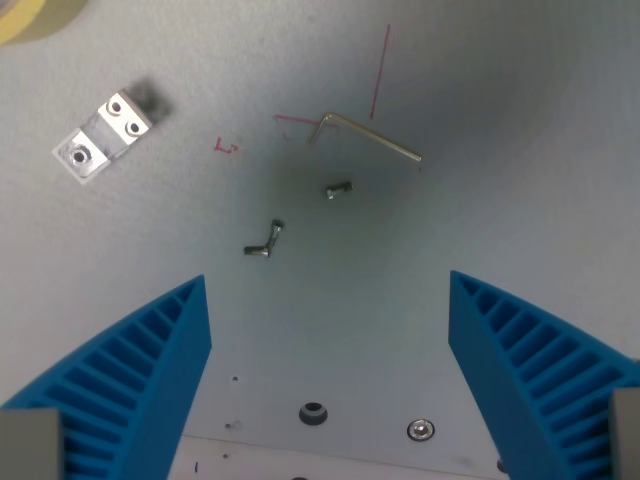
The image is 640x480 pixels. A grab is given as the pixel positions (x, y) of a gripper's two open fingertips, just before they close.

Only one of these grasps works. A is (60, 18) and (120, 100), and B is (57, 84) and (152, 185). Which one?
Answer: B

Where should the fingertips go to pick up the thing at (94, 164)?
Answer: [[76, 98], [140, 168]]

